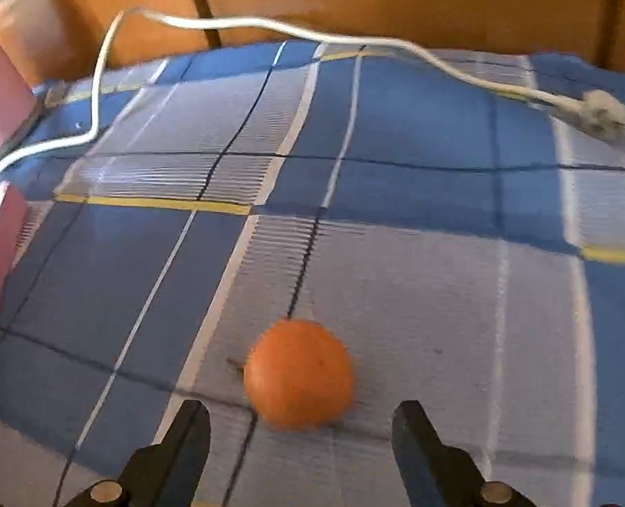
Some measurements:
Operator: How much more distant from the viewpoint is the spot at (21, 283) than the spot at (239, 497) in cm?
Robot: 9.2
Operator: Guess how far the spot at (228, 456) is from the lens. (in cm)
Robot: 15.3
Operator: i need the depth for the spot at (594, 113)
(in cm)
Robot: 22.5
Operator: Tell me the distance from the camera to the spot at (440, 319). (in cm)
Robot: 17.9
Operator: How far back from the lens is the spot at (175, 493) in cm?
Robot: 7.7
Operator: Are the camera and the spot at (601, 241) more than 30 cm apart?
Robot: nope
